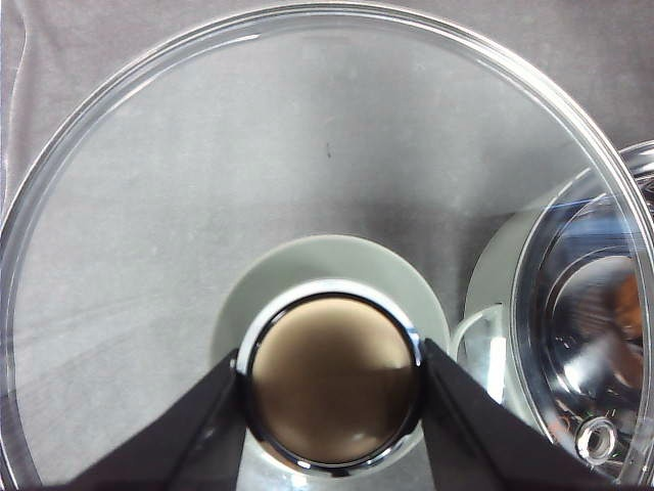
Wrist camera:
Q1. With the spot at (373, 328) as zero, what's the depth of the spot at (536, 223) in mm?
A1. 176

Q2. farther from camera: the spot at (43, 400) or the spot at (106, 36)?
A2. spot at (106, 36)

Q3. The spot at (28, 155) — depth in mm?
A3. 482

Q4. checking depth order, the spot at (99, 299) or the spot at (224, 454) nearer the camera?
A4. spot at (224, 454)

